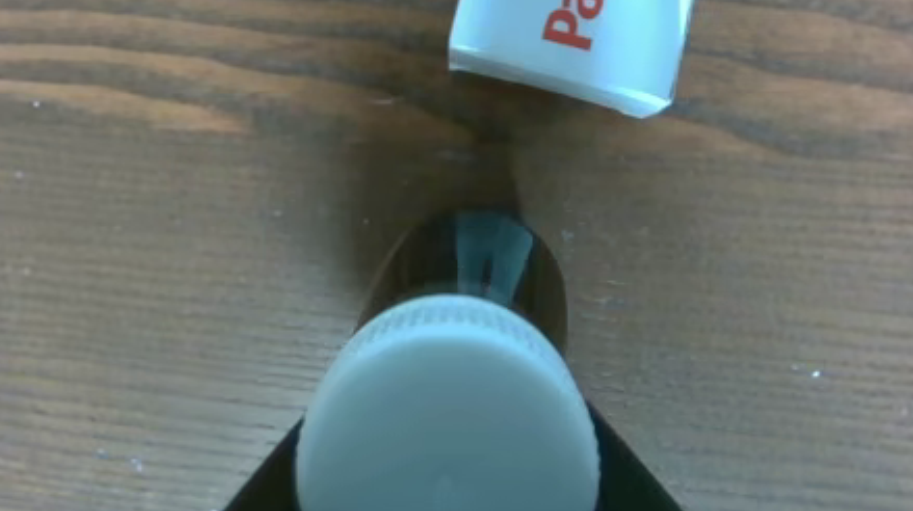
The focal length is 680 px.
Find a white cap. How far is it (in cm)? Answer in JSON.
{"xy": [446, 451], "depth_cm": 6.2}
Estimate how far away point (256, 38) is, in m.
0.183
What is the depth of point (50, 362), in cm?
18.3
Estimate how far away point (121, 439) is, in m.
0.181
